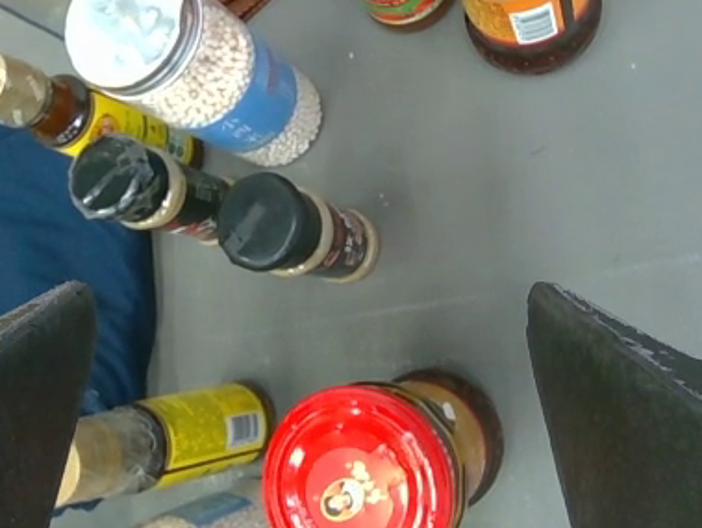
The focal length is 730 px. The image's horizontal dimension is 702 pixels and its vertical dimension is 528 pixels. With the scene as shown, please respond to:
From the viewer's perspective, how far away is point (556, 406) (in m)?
0.134

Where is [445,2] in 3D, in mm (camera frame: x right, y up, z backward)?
(51, 140, -379)

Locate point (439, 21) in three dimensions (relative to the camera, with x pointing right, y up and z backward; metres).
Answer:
(0.049, 0.133, -0.388)

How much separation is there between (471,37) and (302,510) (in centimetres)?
24.2

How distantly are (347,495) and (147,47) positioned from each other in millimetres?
178

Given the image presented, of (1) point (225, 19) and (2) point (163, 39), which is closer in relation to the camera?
(2) point (163, 39)

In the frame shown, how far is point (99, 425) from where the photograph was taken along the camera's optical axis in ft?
0.917

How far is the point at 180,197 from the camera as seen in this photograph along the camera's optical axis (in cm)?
35.1

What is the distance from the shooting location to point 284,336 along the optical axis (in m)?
0.404

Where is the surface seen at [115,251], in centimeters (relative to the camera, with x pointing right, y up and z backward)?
(-13.6, 0.8, -41.5)

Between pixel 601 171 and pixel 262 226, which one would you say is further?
pixel 601 171

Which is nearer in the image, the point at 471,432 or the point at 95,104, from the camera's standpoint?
the point at 471,432

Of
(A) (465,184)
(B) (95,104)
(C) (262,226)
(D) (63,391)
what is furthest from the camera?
(A) (465,184)

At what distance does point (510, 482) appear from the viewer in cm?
35.8

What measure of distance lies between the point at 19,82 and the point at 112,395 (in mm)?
178

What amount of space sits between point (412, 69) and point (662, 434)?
0.324m

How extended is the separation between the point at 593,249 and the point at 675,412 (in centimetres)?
27.5

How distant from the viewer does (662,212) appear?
34.5 centimetres

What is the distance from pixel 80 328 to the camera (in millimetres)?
139

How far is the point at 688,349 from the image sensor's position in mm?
337

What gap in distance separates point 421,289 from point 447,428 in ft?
0.416

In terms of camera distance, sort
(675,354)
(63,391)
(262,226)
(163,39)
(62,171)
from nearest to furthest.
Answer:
(675,354), (63,391), (163,39), (262,226), (62,171)

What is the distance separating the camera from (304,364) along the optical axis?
15.67 inches
